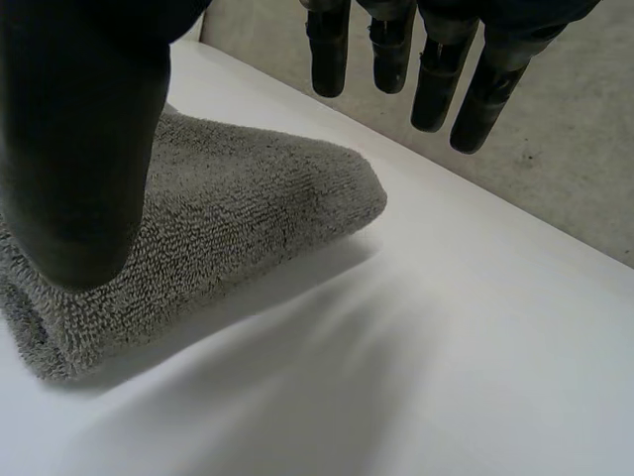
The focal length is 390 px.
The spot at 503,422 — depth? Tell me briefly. 26.6 cm from the camera.
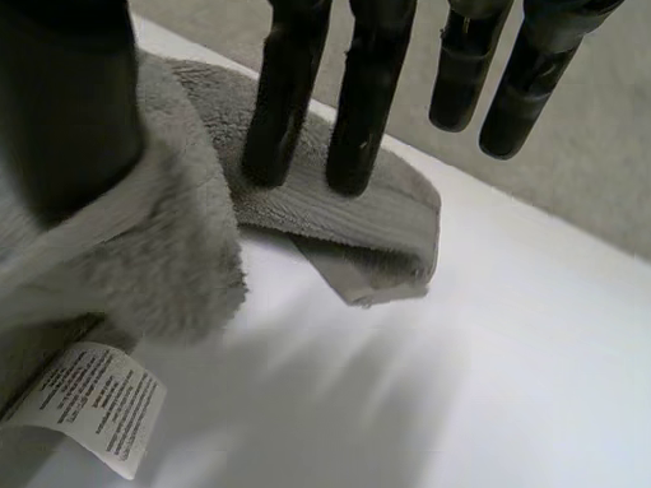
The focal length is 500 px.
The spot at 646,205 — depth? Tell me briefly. 58.7 cm from the camera.
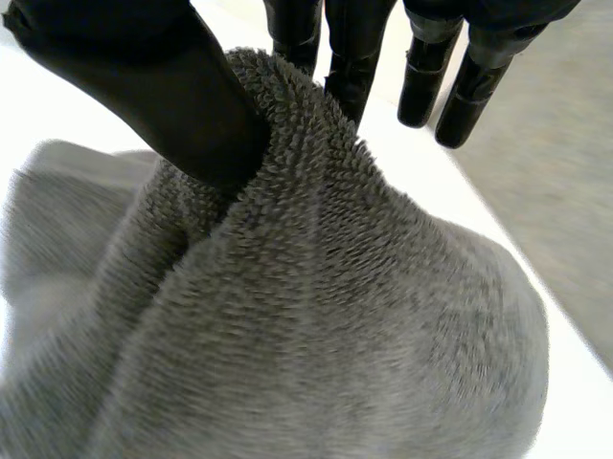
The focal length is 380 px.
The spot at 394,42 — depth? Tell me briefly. 74.5 cm from the camera.
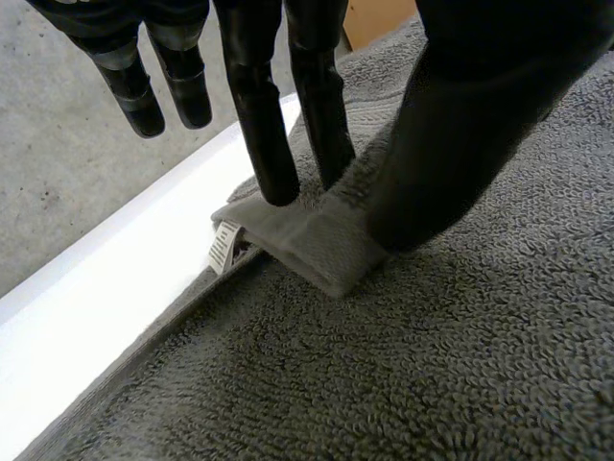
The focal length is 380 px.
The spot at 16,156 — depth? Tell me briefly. 51.4 cm from the camera.
